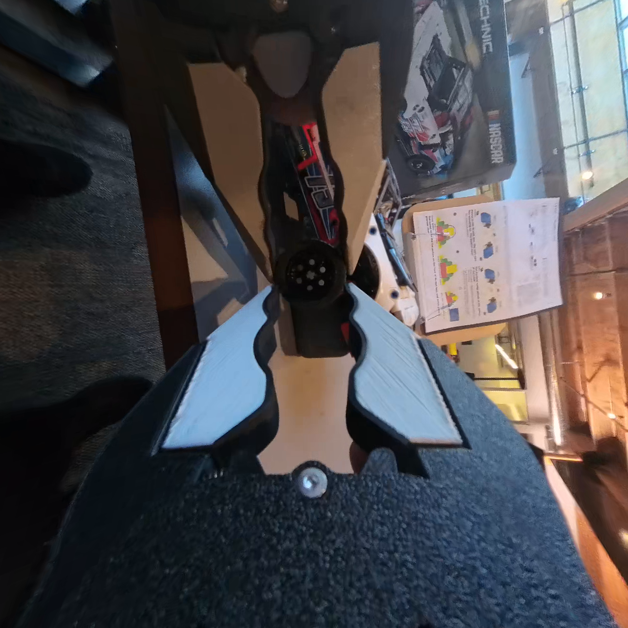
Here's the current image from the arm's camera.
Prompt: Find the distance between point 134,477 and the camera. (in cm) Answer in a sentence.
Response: The distance from the camera to point 134,477 is 5.6 centimeters.

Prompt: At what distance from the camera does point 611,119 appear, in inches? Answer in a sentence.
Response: The range from the camera to point 611,119 is 188.9 inches.

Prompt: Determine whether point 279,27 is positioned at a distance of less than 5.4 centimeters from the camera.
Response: No

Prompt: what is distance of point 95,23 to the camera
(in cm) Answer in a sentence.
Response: Measured from the camera, point 95,23 is 72.7 centimeters away.

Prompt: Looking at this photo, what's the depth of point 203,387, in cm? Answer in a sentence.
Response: Measured from the camera, point 203,387 is 7.6 centimeters away.

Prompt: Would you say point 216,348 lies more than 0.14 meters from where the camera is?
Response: No

